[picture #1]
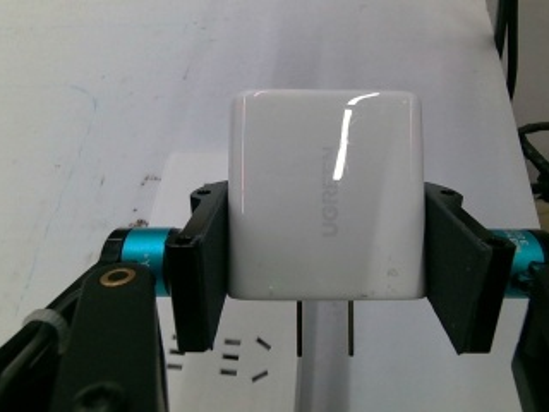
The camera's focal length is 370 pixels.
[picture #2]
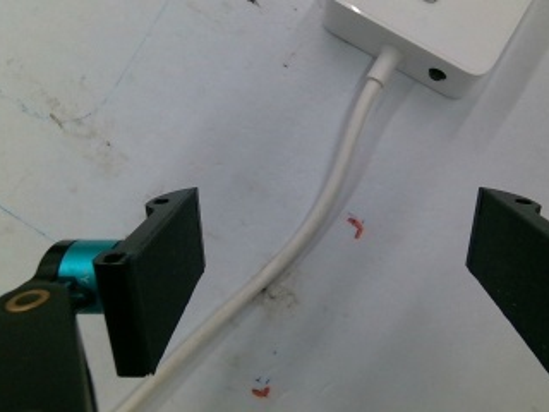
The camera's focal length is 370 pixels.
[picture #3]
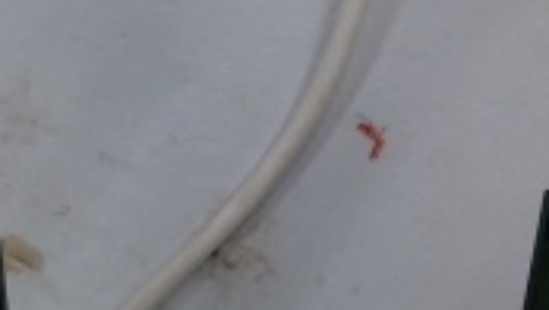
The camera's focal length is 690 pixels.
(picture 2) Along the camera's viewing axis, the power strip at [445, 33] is 16 cm out.
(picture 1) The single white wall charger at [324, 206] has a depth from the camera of 8 cm.
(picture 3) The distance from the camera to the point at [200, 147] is 21 cm.
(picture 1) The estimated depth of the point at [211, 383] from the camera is 16 cm.
